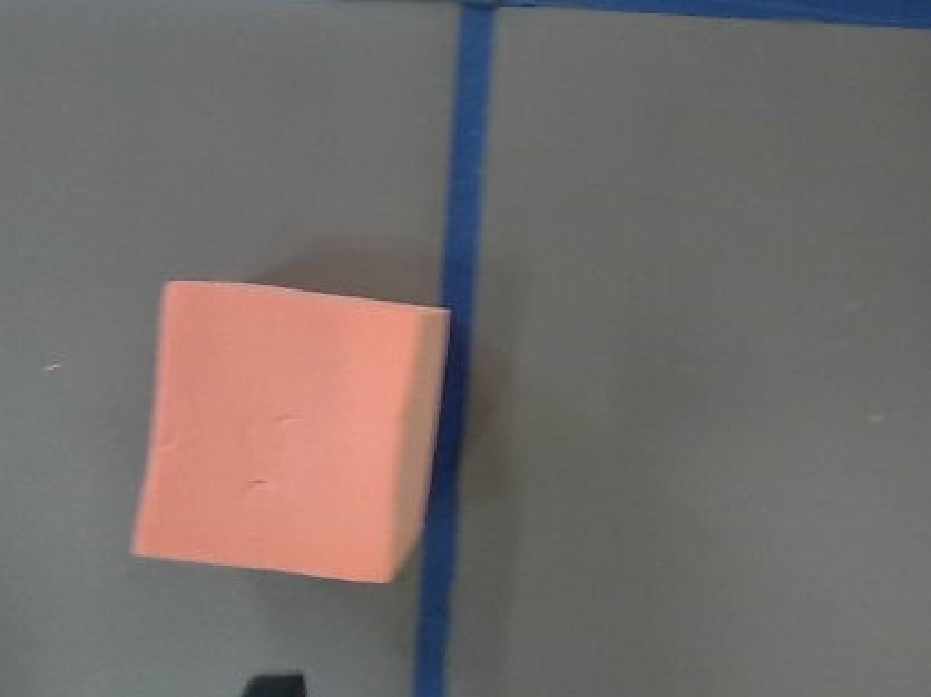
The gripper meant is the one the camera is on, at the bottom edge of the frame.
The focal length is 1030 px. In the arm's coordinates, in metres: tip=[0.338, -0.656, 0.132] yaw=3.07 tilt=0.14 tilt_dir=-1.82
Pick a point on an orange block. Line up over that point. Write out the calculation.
Orange block: at (299, 399)
Where the gripper would land: (575, 538)
Offset right in the image ≈ -0.063 m
Offset up in the image ≈ 0.044 m
Image right, in the arm's axes = (cos(yaw), sin(yaw)) = (cos(3.07), sin(3.07)) = (-0.997, 0.072)
Image up, in the arm's axes = (-sin(yaw), cos(yaw)) = (-0.072, -0.997)
Move = offset right × image right + offset up × image up = -0.063 × (-0.997, 0.072) + 0.044 × (-0.072, -0.997) = (0.060, -0.048) m
Goal = tip + move = (0.338, -0.656) + (0.060, -0.048) = (0.398, -0.704) m
Length of the move = √(0.060² + (-0.048)²) = 0.077 m
Lined up already (within 0.02 m)? 0.077 ≥ 0.02, so no
